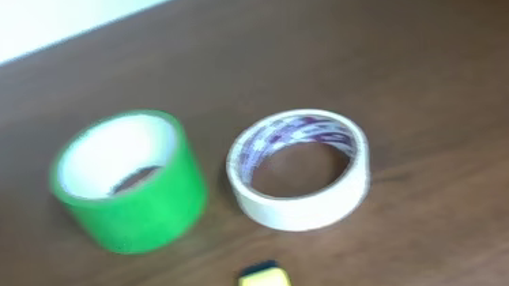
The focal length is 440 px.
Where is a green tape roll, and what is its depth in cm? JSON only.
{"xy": [134, 218], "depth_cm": 26.7}
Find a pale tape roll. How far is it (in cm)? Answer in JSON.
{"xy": [309, 211], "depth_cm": 26.6}
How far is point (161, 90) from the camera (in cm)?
42.2
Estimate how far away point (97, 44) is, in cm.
52.1
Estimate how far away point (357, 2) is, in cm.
46.4
